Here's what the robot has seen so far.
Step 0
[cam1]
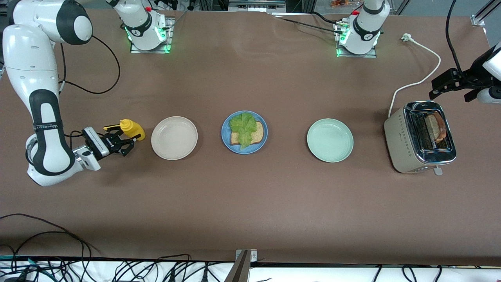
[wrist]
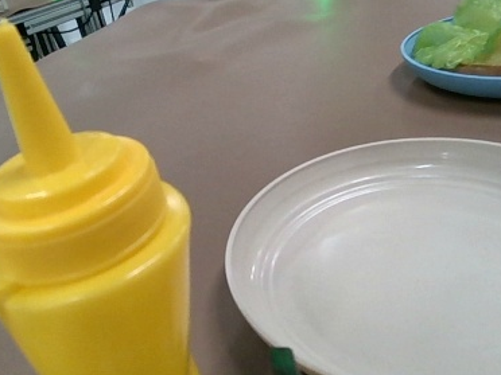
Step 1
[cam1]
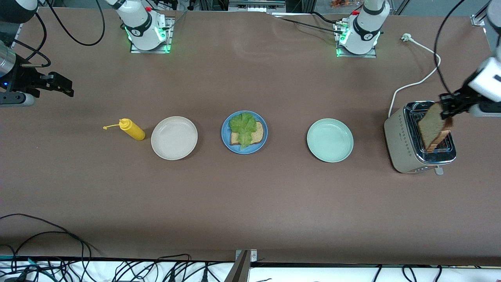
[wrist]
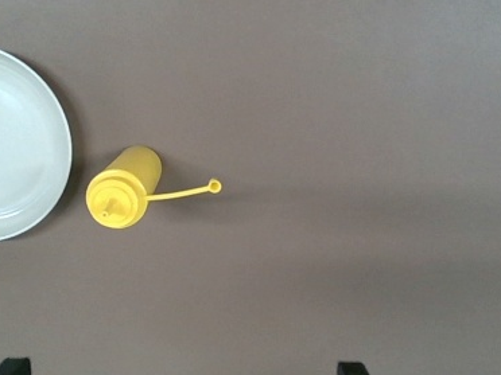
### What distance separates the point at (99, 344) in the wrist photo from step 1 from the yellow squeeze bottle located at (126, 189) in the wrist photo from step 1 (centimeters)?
26.9

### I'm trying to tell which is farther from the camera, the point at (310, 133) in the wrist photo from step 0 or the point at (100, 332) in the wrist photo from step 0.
point at (310, 133) in the wrist photo from step 0

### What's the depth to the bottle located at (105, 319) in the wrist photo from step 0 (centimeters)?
10.1

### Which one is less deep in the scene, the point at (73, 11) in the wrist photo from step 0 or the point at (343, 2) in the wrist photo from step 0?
point at (343, 2) in the wrist photo from step 0

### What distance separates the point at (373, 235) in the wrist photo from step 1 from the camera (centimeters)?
57.5

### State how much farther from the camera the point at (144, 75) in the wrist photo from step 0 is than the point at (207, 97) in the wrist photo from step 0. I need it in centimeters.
10.8

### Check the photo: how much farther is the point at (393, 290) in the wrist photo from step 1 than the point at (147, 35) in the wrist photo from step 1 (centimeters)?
8.6

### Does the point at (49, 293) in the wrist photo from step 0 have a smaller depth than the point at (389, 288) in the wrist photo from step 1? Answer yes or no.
yes

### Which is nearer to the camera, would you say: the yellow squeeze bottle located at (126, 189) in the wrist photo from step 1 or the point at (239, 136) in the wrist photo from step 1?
yellow squeeze bottle located at (126, 189) in the wrist photo from step 1

